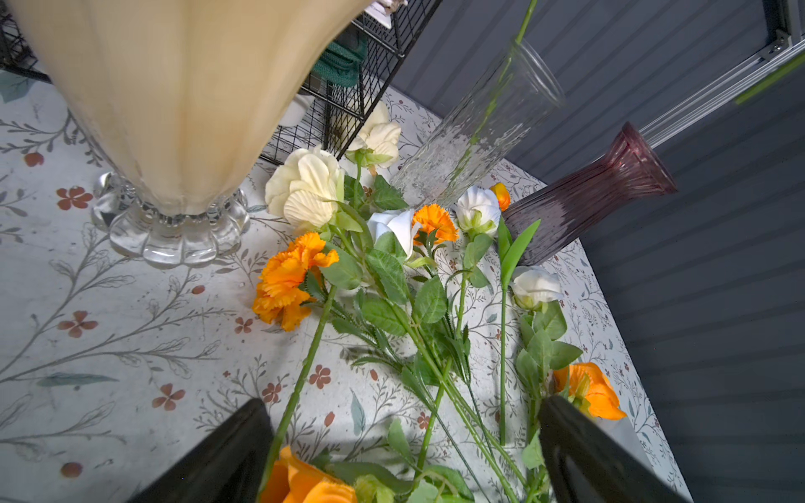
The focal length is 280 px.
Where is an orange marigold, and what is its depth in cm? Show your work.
Pixel: (434, 217)
Endpoints: (422, 207), (451, 241)
Apparent size = √((451 - 422)² + (241 - 207)²) = 45 px
Real size ≈ 5.0 cm
Distance = focal length × real size / apparent size = 280 × 5.0 / 45 = 31.1 cm
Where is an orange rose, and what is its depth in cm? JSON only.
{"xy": [300, 483], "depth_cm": 13.7}
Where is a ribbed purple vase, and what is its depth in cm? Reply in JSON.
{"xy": [627, 175], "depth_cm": 33.2}
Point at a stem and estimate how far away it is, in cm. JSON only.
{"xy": [333, 289], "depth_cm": 23.3}
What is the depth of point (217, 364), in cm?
18.7
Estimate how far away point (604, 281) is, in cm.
66.7
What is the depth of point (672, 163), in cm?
61.2
